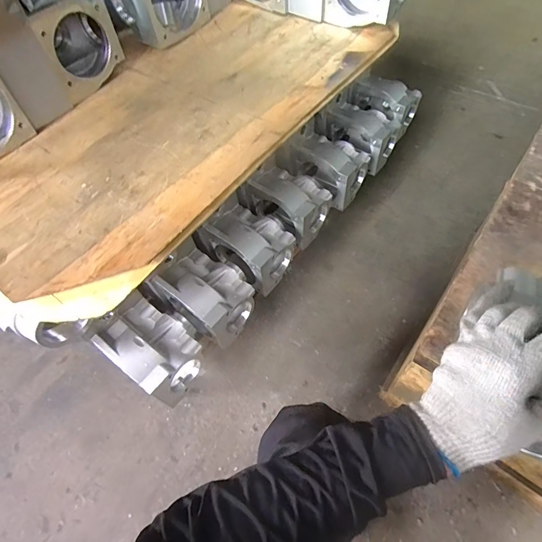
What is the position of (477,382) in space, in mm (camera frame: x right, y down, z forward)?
(160, 86, 293)

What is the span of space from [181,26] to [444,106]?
3.447 ft

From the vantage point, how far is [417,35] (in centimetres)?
166.1

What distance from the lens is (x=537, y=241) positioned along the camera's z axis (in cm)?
56.3

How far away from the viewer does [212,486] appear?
1.024ft

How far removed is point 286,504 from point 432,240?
41.48 inches

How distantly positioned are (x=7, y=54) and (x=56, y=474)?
35.47 inches

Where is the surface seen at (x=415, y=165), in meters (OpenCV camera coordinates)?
(0.502, -0.369, 1.320)

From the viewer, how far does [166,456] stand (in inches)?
35.26

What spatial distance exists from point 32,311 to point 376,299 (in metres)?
0.832

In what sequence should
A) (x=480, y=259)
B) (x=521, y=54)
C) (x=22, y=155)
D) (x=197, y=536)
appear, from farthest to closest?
(x=521, y=54) > (x=22, y=155) > (x=480, y=259) > (x=197, y=536)

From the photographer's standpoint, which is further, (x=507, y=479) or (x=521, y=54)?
(x=521, y=54)

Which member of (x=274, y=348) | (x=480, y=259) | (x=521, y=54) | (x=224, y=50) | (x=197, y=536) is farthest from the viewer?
(x=521, y=54)

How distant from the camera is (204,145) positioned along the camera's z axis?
2.373 ft

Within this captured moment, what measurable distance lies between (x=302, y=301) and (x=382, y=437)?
79.3cm

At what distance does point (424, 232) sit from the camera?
120.4 centimetres

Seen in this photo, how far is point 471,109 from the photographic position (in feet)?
4.799

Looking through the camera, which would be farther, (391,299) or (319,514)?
(391,299)

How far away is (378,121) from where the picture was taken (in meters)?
1.008

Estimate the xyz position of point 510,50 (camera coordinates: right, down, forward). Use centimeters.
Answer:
(103.5, -95.3, 163.4)

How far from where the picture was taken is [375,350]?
0.998 m

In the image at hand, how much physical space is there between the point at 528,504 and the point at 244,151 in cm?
94.3

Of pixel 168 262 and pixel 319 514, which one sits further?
pixel 168 262
